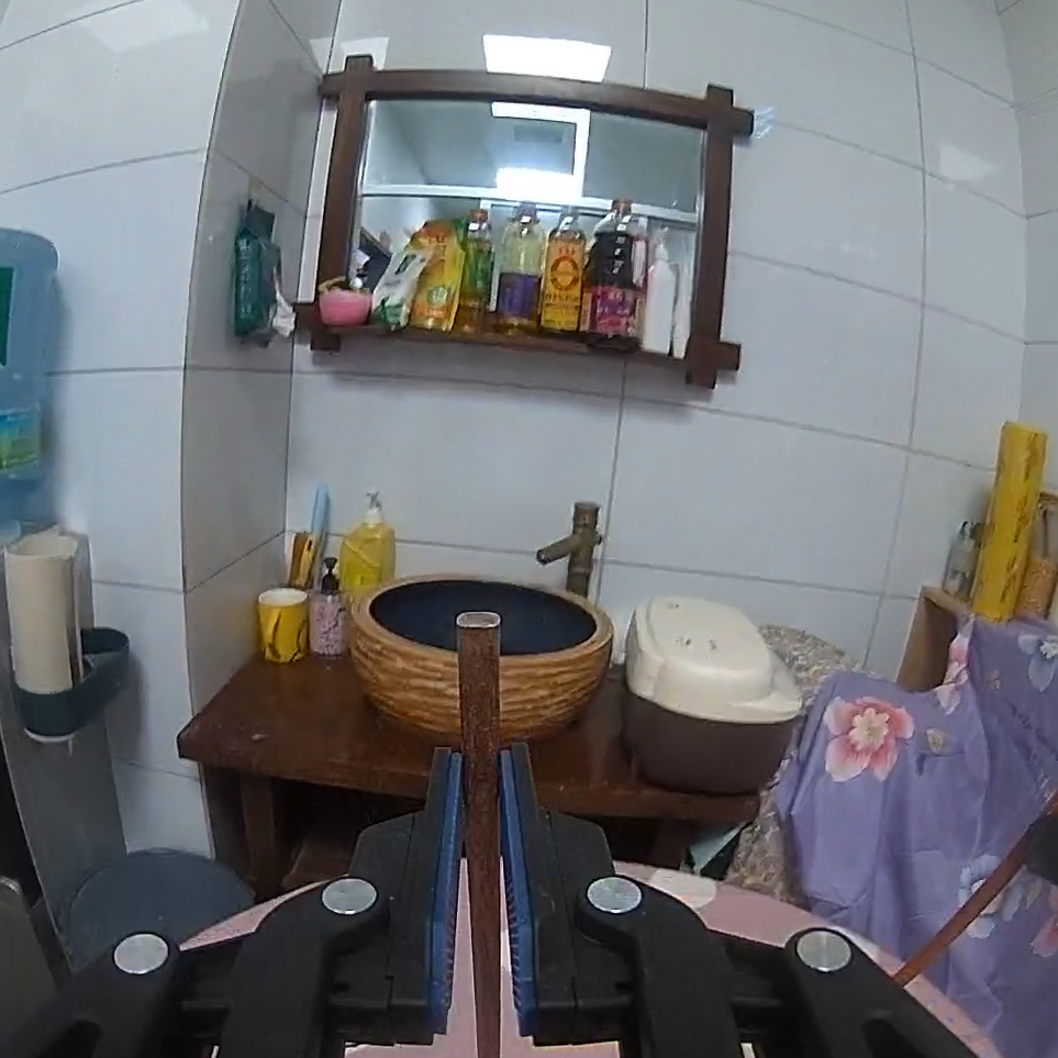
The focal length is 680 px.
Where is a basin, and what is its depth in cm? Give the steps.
Pixel: (409, 672)
Edge pixels: (353, 658), (610, 658)
Size in pixels = 610 - 353 = 257 px
Physical size ≈ 34.5 cm
Distance = focal length × physical size / size in pixels = 680 × 34.5 / 257 = 91.3 cm
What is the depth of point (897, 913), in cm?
72.7
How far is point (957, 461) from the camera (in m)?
1.102
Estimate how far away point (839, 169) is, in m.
0.957
